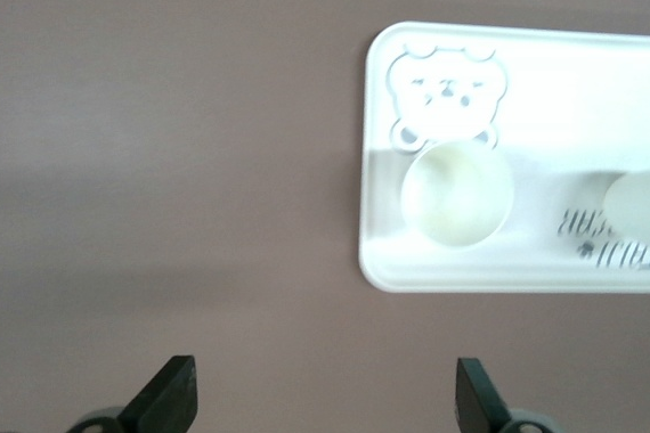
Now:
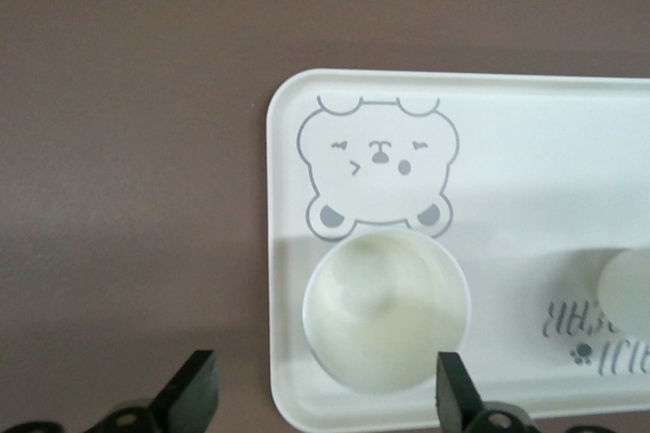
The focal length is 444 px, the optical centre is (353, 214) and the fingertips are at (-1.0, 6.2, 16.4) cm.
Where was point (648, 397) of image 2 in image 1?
[632, 283]
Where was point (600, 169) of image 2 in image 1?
[615, 110]
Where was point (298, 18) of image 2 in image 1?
out of view
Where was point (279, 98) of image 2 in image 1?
[376, 44]
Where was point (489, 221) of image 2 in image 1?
[525, 146]
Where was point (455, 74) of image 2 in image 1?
[510, 30]
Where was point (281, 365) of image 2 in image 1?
[367, 241]
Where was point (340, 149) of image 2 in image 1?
[418, 85]
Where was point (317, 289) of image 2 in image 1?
[398, 187]
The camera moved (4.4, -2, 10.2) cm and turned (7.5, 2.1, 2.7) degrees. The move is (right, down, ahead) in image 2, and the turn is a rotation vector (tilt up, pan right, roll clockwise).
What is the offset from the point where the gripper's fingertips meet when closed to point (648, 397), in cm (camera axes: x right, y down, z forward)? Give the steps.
In image 1: (632, 283)
Lens distortion: small
Corrected for the turn = (632, 283) rotated by (-7.5, -2.1, -2.7) degrees = (621, 329)
Shift in y = 329 - 397 = -68 px
Pixels from centre = 329 - 214 = 115 px
Depth = (focal length × move down - pixels from centre × move ahead) / shift = (444 × (-2) - 115 × 10.2) / (-68) = (-888 - 1173) / (-68) = -2061 / (-68) = 30.3 cm
Right of the camera ≈ 20.4 cm
Down from the camera ≈ 12.6 cm
Offset = (right, down, depth) - fingertips = (20.4, 12.6, 30.3) - (-1.0, 6.2, 16.4) = (21.4, 6.4, 13.9) cm
Is that point where the fingertips would close? no
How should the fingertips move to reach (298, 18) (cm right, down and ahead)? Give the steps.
In image 1: out of view, so can't triangulate
Depth ≈ 27.3 cm
Right of the camera = (x - centre x) × depth / focal length = (298 - 353) × 27.3 / 444 = -3.4 cm
Down from the camera = (y - centre y) × depth / focal length = (18 - 214) × 27.3 / 444 = -12.1 cm
Offset = (right, down, depth) - fingertips = (-3.4, -12.1, 27.3) - (-1.0, 6.2, 16.4) = (-2.4, -18.3, 10.9) cm
Is that point where the fingertips would close? no
